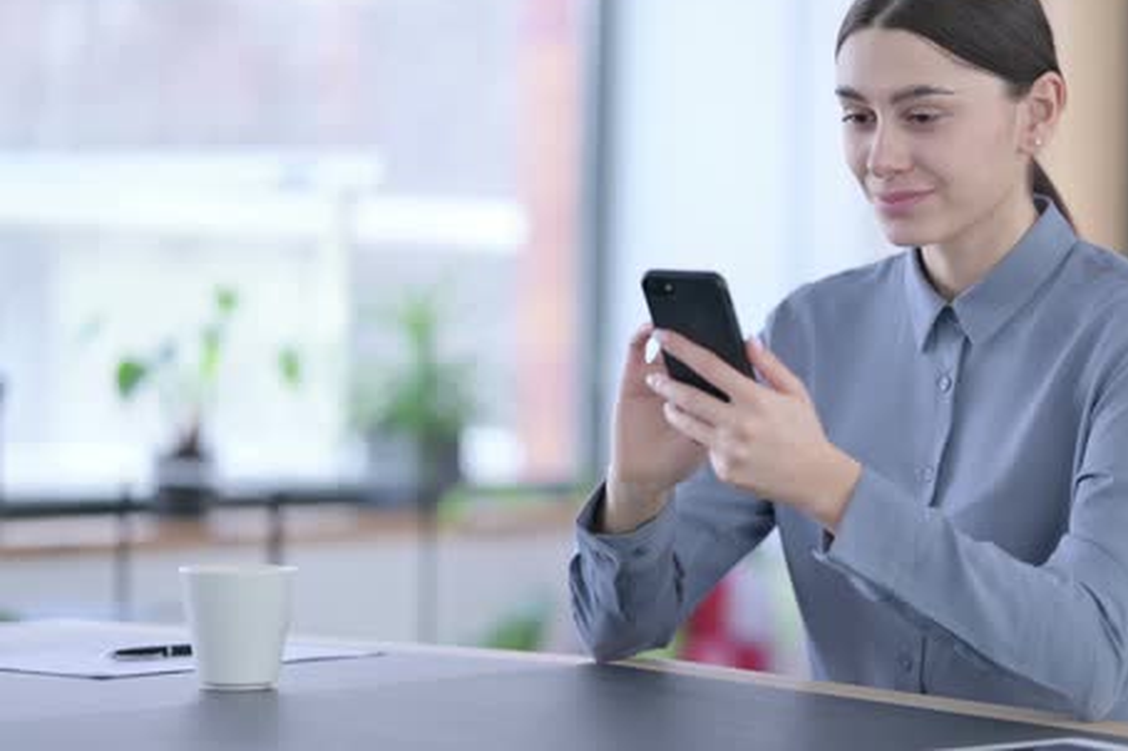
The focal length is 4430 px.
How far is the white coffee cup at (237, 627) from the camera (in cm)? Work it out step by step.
Edge pixels: (237, 565), (237, 691)
True span ~ 9.5 cm
Span in pixels = 691 - 565 = 126 px
Depth = focal length * true span / span in pixels = 4430 * 9.5 / 126 = 334.0 cm
